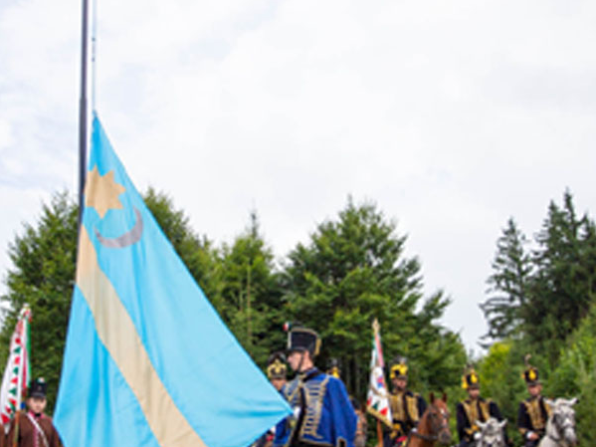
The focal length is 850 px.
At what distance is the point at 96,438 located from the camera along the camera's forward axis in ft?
24.2

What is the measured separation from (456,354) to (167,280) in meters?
35.7

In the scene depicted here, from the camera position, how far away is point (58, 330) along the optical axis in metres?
31.8

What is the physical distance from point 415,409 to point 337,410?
6.94m

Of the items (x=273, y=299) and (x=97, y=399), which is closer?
(x=97, y=399)

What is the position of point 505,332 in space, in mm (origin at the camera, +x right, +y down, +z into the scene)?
(17843, 9469, 75956)

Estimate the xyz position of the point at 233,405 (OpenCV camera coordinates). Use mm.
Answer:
(-567, 1602, 7407)

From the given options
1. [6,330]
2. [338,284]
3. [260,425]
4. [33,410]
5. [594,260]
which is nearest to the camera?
[260,425]

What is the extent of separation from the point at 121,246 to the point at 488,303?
73213 millimetres

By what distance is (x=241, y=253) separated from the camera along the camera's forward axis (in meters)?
44.0

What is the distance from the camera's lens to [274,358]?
12.9 meters

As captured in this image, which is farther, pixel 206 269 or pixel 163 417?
pixel 206 269

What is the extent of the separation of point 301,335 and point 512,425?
3401cm

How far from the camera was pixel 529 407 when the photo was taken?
16.0 m

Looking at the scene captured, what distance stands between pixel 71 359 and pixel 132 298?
2.68 feet

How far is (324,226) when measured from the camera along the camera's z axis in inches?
1746

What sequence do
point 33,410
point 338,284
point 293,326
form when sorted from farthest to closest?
point 338,284, point 33,410, point 293,326

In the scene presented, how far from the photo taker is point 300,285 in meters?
43.0

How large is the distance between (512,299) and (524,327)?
32.4 ft

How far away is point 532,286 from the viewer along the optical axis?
66.4m

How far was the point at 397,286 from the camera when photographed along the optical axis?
43.1 meters

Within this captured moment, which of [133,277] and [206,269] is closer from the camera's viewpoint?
[133,277]

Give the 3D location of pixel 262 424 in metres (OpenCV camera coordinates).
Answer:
(-0.31, 1.73, 7.26)
